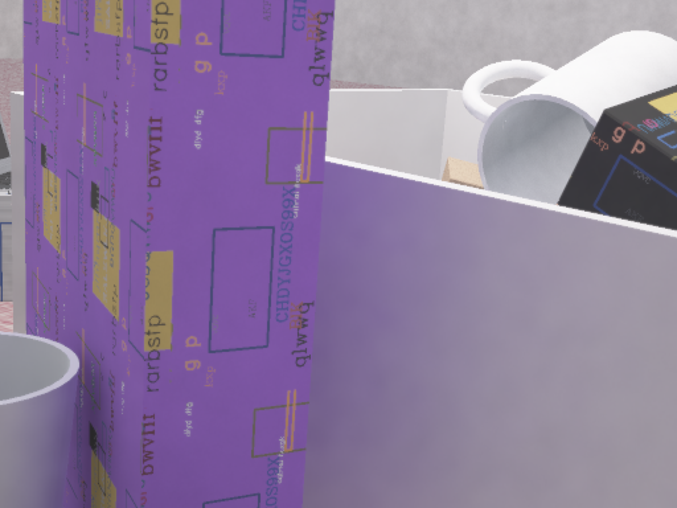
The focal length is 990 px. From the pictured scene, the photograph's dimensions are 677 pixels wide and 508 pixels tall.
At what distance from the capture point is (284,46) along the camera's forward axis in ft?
0.934

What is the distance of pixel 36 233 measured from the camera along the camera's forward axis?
0.432 metres

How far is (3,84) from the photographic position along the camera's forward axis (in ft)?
8.005

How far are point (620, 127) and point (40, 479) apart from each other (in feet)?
0.772

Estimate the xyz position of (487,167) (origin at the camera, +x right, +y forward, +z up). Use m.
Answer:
(0.081, 0.539, 0.047)

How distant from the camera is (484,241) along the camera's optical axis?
345mm

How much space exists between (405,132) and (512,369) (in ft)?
1.613

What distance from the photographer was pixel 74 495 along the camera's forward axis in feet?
1.268

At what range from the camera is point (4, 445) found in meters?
0.305

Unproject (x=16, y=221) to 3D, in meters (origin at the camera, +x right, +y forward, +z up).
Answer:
(-0.192, 0.588, 0.019)

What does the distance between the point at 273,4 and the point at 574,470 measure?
0.179m

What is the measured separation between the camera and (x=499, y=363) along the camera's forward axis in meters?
0.346

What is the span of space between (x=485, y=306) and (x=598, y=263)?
48 millimetres

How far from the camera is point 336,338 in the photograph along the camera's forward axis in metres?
0.404

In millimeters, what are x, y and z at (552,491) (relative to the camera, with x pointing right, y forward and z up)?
(73, 337, -81)

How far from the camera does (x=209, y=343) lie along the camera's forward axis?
0.297 metres
